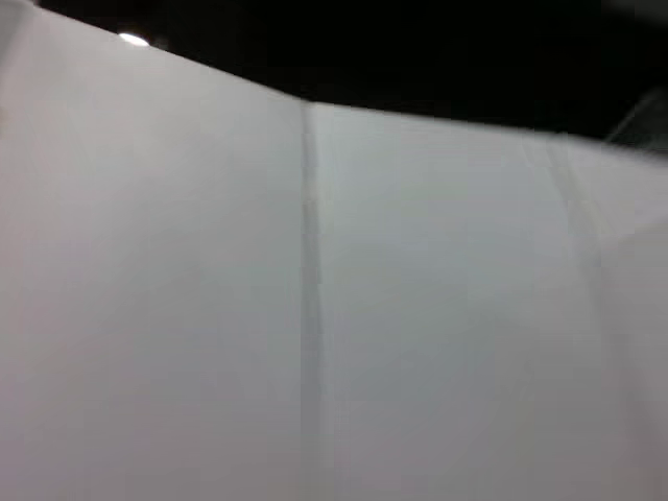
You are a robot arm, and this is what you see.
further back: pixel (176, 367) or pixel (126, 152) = Pixel (126, 152)
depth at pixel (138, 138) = 813 millimeters
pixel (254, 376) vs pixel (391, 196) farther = Pixel (391, 196)
